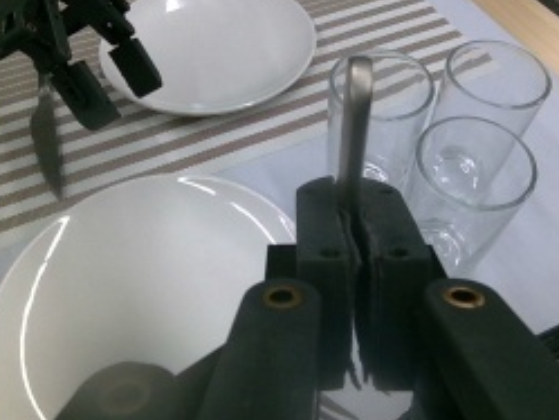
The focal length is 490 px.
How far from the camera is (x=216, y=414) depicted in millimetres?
50

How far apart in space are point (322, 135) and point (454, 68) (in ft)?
0.425

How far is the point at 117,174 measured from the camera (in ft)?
1.279

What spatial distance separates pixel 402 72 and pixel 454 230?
109mm

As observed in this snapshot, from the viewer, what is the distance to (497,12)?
53.4 centimetres

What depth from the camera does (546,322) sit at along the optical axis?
1.015 ft

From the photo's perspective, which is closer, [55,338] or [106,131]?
[55,338]

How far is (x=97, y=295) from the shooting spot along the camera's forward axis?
1.064ft

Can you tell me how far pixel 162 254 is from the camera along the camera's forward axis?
34.0 centimetres

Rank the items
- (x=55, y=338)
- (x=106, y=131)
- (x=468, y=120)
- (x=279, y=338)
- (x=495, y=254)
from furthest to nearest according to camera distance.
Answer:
(x=106, y=131) → (x=495, y=254) → (x=55, y=338) → (x=468, y=120) → (x=279, y=338)

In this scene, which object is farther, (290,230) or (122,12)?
(122,12)

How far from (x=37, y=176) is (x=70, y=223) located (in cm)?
7.7

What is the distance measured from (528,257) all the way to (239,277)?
0.664 ft

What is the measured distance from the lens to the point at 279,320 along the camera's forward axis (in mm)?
66

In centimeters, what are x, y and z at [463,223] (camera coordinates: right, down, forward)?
(9.5, 0.7, 24.7)

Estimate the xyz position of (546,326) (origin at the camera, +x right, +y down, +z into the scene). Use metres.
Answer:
(0.172, 0.075, 0.308)

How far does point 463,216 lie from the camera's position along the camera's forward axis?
0.791 ft
